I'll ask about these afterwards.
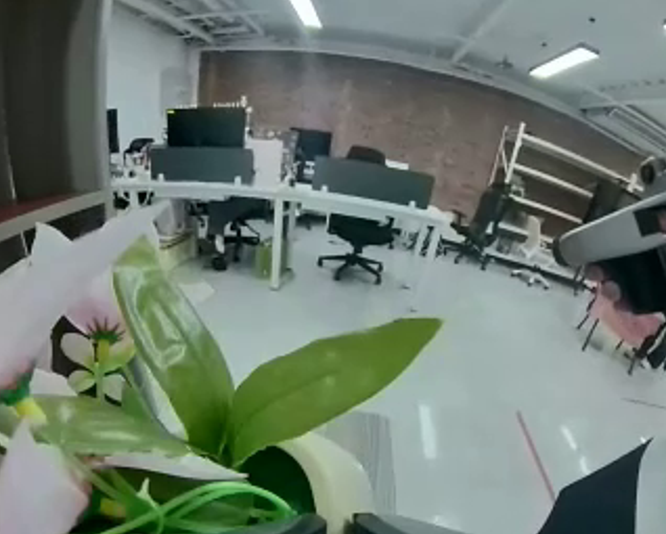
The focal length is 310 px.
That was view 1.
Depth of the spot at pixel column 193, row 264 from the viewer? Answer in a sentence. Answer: The camera sees the spot at pixel column 193, row 264 at a depth of 2.80 m.
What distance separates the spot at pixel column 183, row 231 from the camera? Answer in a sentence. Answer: The spot at pixel column 183, row 231 sits 2.79 m from the camera.
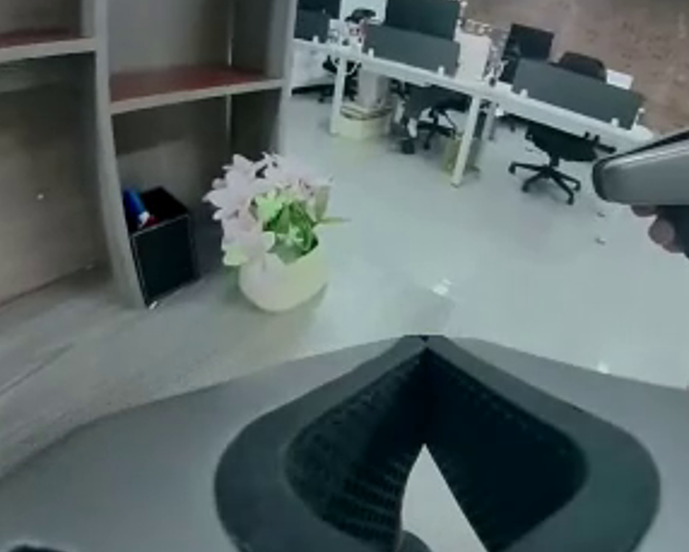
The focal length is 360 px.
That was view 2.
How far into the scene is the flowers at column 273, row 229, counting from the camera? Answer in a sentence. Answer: The distance between the lens and the flowers at column 273, row 229 is 0.46 m.
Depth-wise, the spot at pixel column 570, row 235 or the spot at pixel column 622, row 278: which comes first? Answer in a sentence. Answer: For the spot at pixel column 570, row 235 versus the spot at pixel column 622, row 278, closer to the camera is the spot at pixel column 622, row 278.
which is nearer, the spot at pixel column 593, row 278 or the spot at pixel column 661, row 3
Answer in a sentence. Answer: The spot at pixel column 593, row 278 and the spot at pixel column 661, row 3 differ in depth, and the closer of them is the spot at pixel column 593, row 278.
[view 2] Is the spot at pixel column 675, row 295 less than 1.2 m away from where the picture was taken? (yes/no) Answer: no
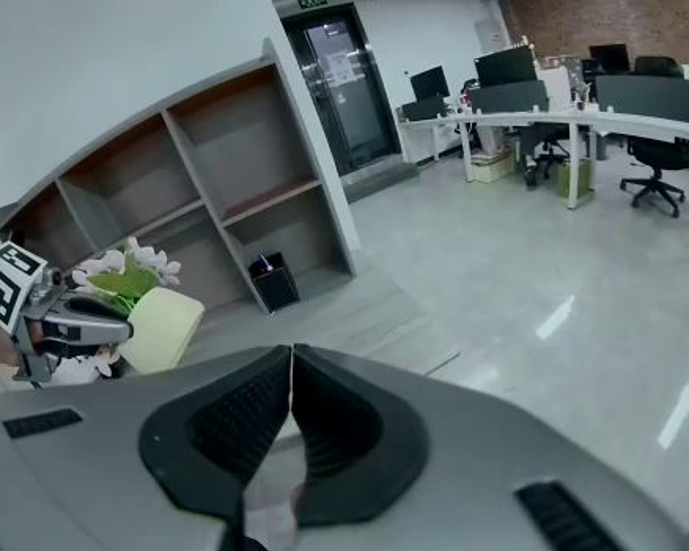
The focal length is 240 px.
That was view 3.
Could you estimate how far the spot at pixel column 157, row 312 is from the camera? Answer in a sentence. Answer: Measured from the camera, the spot at pixel column 157, row 312 is 0.24 m away.
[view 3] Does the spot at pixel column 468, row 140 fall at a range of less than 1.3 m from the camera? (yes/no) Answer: no
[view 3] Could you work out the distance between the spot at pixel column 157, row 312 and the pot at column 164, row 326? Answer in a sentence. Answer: As the crow flies, the spot at pixel column 157, row 312 to the pot at column 164, row 326 is 0.02 m.
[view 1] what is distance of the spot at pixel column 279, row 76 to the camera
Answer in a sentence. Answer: Along the camera's viewing axis, the spot at pixel column 279, row 76 is 4.59 m out.
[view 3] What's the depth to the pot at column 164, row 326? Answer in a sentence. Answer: Relative to the camera, the pot at column 164, row 326 sits at a depth of 0.24 m.
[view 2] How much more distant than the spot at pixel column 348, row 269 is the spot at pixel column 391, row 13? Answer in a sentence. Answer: Along the viewing axis, the spot at pixel column 391, row 13 lies beyond the spot at pixel column 348, row 269 by 1.60 m.
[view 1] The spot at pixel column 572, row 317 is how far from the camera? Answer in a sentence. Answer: The z-distance from the camera to the spot at pixel column 572, row 317 is 2.98 m.
